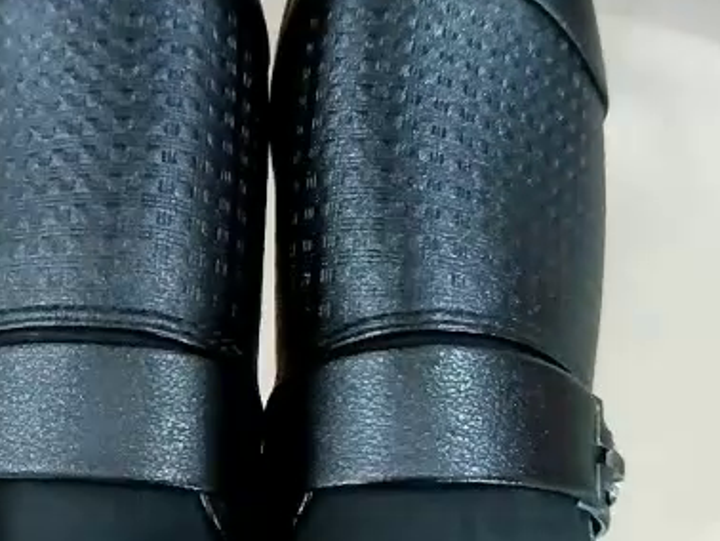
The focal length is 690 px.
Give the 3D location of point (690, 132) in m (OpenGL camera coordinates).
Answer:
(0.184, 0.079, -0.350)

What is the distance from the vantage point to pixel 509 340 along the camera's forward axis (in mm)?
116

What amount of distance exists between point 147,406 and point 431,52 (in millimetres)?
80

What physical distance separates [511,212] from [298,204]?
4.0 cm

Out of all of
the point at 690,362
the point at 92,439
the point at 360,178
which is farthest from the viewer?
the point at 690,362

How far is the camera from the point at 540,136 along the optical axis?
12.6 centimetres

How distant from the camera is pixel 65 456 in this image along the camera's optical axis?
0.319 feet

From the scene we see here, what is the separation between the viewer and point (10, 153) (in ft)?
0.370

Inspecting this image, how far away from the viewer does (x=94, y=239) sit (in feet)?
0.363

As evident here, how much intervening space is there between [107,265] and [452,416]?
6.2 centimetres

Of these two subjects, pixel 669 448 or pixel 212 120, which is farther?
pixel 669 448

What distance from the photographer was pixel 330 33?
0.130m

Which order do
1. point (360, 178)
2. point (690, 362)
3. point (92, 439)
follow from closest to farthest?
point (92, 439) < point (360, 178) < point (690, 362)

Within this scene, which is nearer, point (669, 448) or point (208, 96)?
point (208, 96)

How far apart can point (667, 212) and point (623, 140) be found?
1.87 inches

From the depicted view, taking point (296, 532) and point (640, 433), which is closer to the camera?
point (296, 532)

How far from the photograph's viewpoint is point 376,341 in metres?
0.116

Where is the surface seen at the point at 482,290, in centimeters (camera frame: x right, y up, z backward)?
(2.1, -0.3, -11.7)

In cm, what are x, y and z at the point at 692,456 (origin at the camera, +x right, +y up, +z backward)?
(20.8, -10.7, -38.3)

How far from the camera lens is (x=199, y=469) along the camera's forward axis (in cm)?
10.6

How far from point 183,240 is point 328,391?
3.6 cm

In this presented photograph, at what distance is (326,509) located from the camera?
0.352 feet
